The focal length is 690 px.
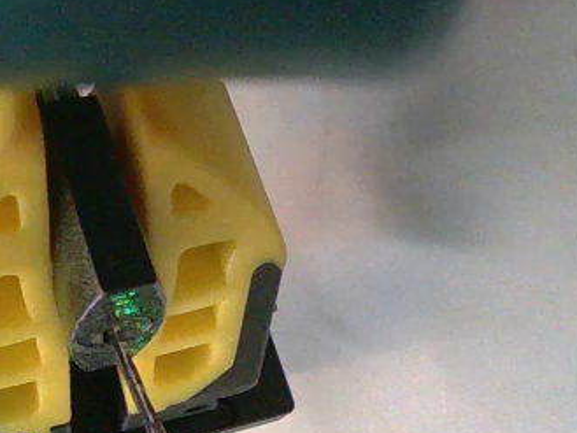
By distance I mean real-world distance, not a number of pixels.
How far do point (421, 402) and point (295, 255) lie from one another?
0.096 meters

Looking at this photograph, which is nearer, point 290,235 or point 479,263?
point 479,263

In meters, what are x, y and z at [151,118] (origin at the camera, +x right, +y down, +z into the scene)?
(-0.017, -0.012, 0.083)

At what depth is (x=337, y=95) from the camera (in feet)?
0.677

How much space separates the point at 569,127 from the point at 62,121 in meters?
0.081

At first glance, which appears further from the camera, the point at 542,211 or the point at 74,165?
the point at 542,211

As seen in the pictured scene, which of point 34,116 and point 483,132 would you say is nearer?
point 34,116

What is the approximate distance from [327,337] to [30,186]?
0.188 metres

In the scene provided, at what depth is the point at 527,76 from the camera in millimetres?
128

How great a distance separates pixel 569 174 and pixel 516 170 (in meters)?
0.014

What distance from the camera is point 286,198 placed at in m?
0.271

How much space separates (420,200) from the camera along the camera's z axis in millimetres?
172

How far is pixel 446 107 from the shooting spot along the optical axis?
0.507 feet

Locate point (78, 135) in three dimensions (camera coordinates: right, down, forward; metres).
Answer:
(-0.027, -0.011, 0.088)

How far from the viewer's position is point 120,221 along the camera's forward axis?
8.4 centimetres

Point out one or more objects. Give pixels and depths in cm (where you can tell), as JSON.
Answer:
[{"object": "thin metal key", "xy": [155, 425]}, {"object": "tiny dark padlock", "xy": [93, 255], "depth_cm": 8.1}]

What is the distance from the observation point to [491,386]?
0.155 metres

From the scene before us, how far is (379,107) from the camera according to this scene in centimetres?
18.4
